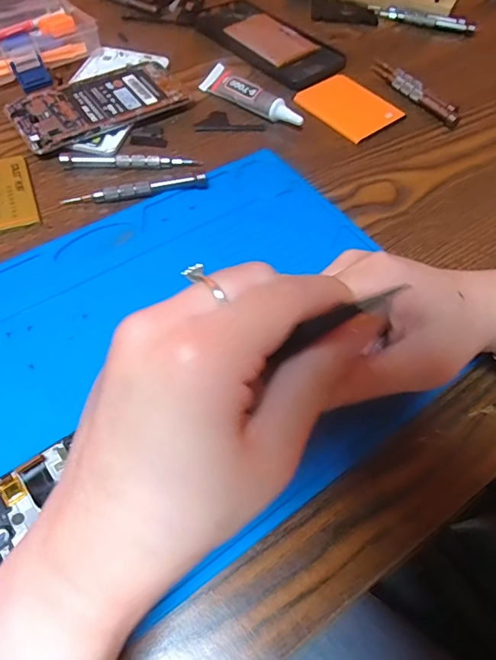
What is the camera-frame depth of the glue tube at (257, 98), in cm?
40.3
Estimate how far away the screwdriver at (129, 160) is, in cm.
35.7
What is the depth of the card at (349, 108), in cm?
41.8
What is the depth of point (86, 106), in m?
0.38
